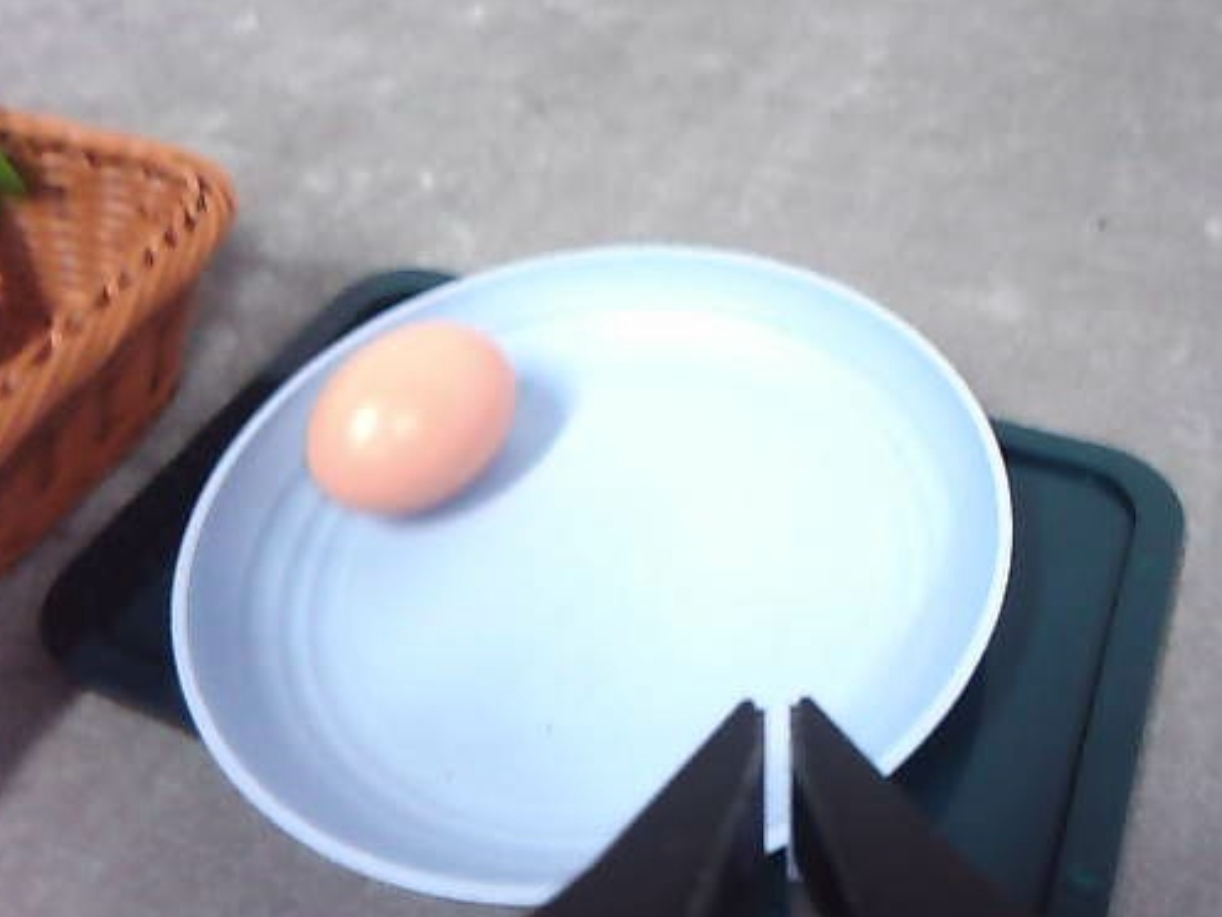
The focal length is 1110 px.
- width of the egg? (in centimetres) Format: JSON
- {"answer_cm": 5.7}
